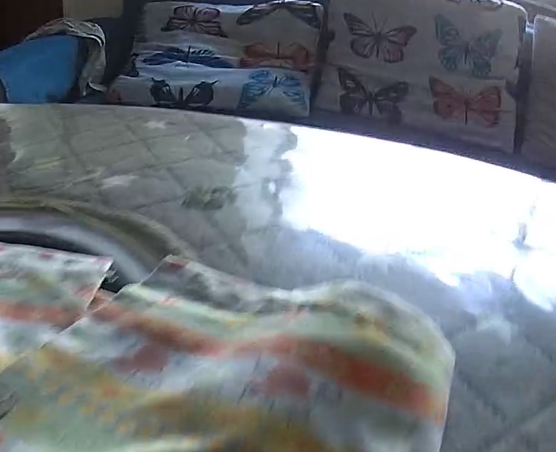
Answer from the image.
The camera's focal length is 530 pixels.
Out of point (377,110) and point (419,388), which is closer in?
Point (419,388).

Out of point (309,400) and point (553,97), which is closer in?
Point (309,400).

Out of point (234,168) and point (202,103), which is closer in?
Point (234,168).

In three-dimensional space, how far apart are point (419,388) and point (377,110), in meters?
1.42 m.

How much distance separates the camera from point (373,132), in meters?
1.47 m.

